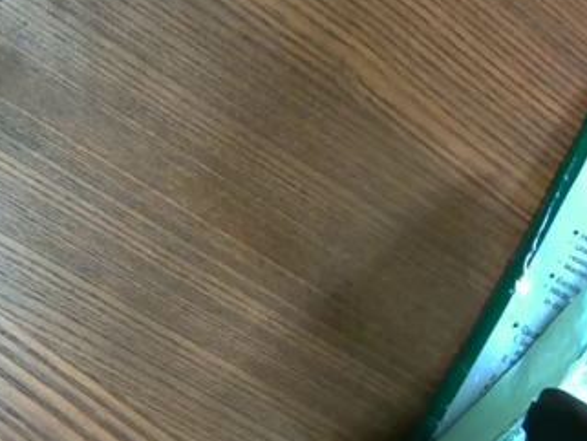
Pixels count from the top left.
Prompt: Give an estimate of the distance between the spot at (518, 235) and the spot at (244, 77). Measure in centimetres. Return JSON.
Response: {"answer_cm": 10.1}

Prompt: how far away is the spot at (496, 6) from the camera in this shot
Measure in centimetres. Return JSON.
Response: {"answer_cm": 19.0}

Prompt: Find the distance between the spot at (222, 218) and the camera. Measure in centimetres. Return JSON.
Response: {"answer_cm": 18.4}

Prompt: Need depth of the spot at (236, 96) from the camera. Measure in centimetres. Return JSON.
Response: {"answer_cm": 18.1}

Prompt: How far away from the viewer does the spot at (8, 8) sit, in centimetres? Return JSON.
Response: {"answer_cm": 16.8}

